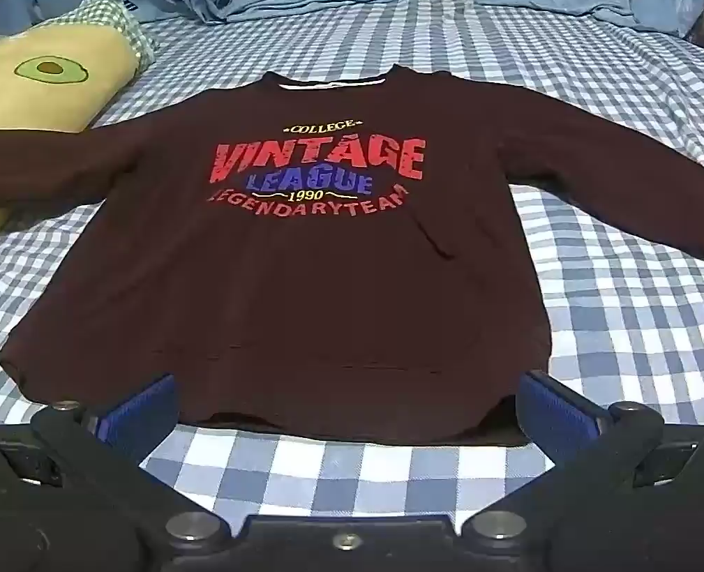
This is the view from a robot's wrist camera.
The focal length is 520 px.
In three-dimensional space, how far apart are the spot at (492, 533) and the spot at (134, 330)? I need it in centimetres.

44.4

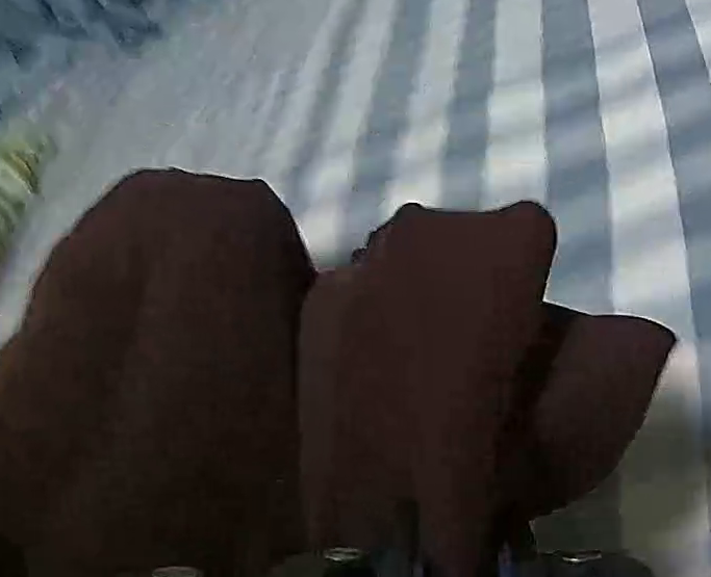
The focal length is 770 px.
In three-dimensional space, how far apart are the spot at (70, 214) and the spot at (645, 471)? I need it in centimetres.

66.0

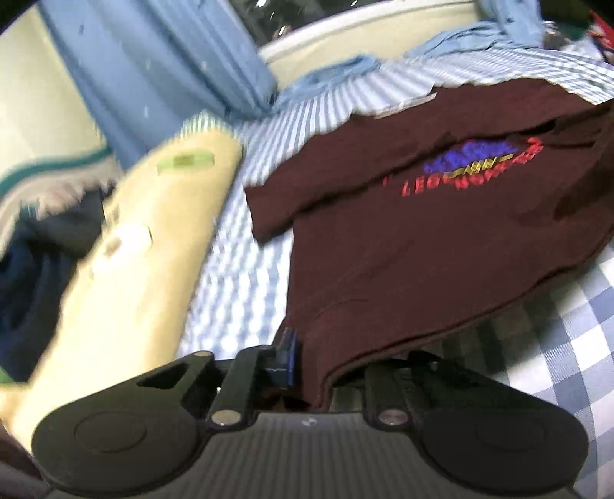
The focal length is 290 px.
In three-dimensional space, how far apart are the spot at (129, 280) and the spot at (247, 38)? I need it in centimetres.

116.5

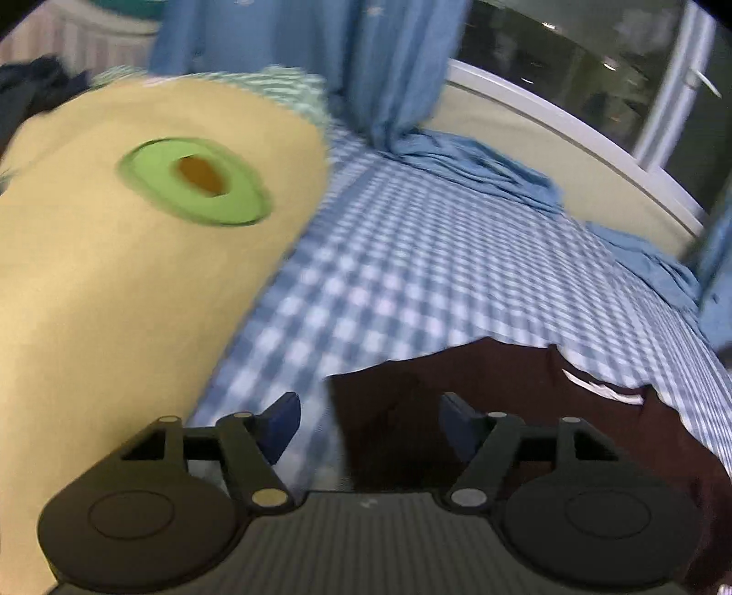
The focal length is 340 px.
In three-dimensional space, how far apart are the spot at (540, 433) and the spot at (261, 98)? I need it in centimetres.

42.8

